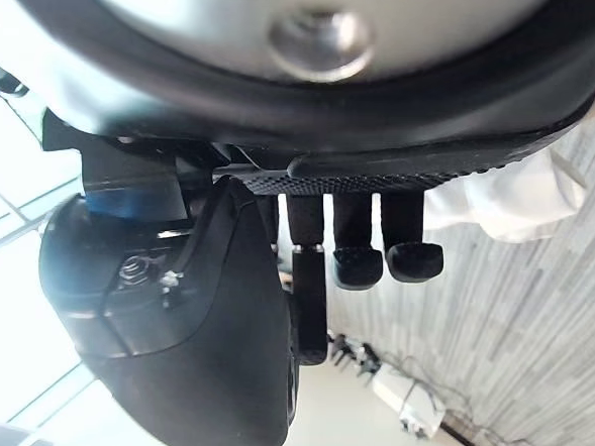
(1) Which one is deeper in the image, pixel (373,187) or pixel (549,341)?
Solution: pixel (549,341)
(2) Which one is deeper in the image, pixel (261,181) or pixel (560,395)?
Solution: pixel (560,395)
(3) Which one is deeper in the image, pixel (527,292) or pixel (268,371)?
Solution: pixel (527,292)
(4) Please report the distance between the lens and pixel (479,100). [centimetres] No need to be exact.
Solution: 5
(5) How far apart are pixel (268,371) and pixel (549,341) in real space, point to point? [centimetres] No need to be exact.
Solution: 140
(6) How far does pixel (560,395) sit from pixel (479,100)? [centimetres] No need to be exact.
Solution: 170
